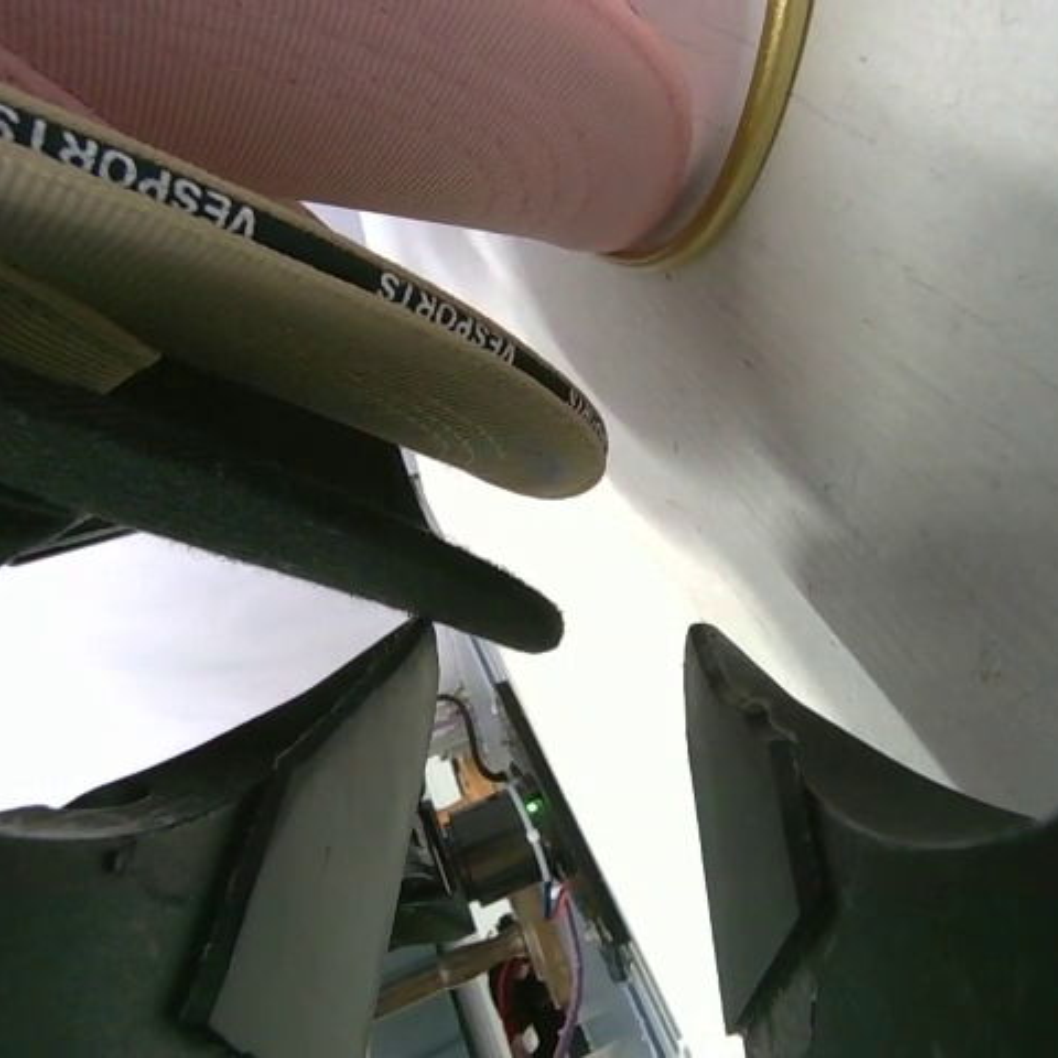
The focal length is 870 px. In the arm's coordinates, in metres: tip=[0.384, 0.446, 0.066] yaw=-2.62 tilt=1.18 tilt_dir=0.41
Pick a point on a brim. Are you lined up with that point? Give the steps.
Brim: pixel (117, 461)
Going straight down, the gripper lands at: (773, 571)
Offset right in the image ≈ 0.008 m (measured parallel to the ground, though from here the point appears left of the landing spot)
Offset up in the image ≈ 0.061 m
Image right, in the arm's axes = (cos(yaw), sin(yaw)) = (cos(-2.62), sin(-2.62)) = (-0.867, -0.498)
Image up, in the arm's axes = (-sin(yaw), cos(yaw)) = (0.498, -0.867)
Move = offset right · image right + offset up · image up = 0.008 · (-0.867, -0.498) + 0.061 · (0.498, -0.867) = (0.023, -0.057) m
New position = tip + move = (0.384, 0.446) + (0.023, -0.057) = (0.407, 0.389) m
Distance to move = √(0.023² + (-0.057)²) = 0.061 m
Lined up (within 0.02 m)? 0.061 ≥ 0.02, so no
